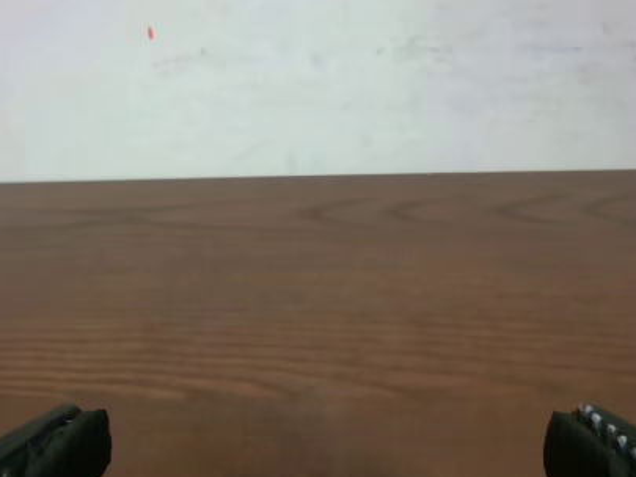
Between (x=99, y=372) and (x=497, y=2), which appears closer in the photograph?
(x=99, y=372)

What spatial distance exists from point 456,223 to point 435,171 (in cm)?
12.7

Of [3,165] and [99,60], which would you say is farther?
[3,165]

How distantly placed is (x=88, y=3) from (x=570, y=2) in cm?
49.7

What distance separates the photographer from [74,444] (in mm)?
94

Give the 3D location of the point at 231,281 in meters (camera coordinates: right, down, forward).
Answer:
(-0.073, 0.037, 0.433)

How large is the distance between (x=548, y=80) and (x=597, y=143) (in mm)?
102

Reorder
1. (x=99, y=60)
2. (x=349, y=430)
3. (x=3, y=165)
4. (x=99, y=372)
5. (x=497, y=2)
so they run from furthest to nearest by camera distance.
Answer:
(x=3, y=165)
(x=99, y=60)
(x=497, y=2)
(x=99, y=372)
(x=349, y=430)

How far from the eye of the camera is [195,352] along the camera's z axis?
0.36 metres

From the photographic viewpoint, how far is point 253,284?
42.6cm

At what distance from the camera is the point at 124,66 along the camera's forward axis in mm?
568

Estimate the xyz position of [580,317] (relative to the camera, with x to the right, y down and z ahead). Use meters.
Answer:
(0.195, 0.059, 0.372)

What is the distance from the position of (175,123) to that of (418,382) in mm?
422

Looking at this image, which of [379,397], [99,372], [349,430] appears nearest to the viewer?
[349,430]

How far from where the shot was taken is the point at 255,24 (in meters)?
0.54

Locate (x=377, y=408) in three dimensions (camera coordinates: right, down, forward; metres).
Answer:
(0.036, 0.104, 0.306)

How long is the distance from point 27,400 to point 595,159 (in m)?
0.62

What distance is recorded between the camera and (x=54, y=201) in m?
0.59

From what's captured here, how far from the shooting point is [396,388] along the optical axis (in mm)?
319

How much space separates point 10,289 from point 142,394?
0.635 ft

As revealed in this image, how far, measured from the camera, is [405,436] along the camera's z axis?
0.941 feet

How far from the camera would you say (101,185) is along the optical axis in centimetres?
62.3

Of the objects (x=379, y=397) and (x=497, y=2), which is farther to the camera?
(x=497, y=2)
